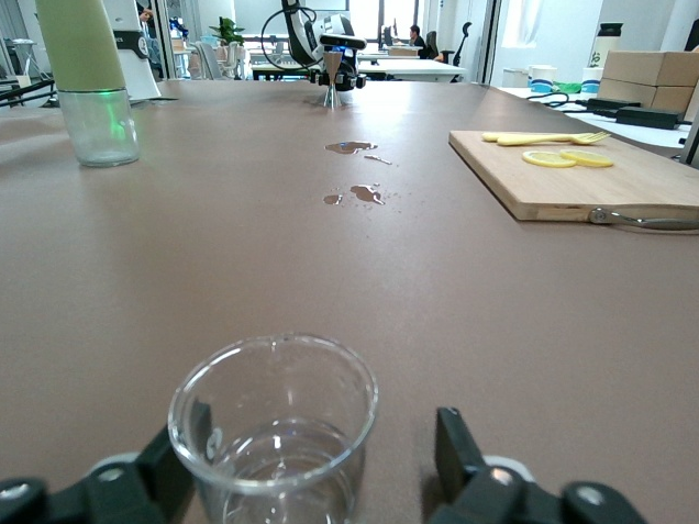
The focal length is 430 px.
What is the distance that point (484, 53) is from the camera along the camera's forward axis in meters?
1.51

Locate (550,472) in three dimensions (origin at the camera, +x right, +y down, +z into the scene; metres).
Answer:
(0.071, 0.075, 0.149)

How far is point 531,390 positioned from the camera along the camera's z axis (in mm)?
185

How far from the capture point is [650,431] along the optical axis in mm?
165

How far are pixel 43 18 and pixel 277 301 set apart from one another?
1.410 ft

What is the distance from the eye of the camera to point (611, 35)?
1319 millimetres

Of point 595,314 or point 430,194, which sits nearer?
point 595,314

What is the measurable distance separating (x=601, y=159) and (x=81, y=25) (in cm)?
58.0

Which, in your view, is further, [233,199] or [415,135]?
[415,135]

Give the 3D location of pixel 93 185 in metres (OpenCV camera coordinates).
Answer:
(-0.264, -0.080, 0.438)

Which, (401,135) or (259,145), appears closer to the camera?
(259,145)

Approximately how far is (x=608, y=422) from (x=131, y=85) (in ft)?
3.52

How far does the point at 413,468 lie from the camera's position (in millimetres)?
150

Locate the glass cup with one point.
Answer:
[274, 426]

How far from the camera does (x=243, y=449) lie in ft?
0.49

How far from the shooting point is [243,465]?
0.15m

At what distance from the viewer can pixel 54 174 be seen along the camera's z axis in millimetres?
472

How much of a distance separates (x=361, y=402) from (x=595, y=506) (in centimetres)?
9.1
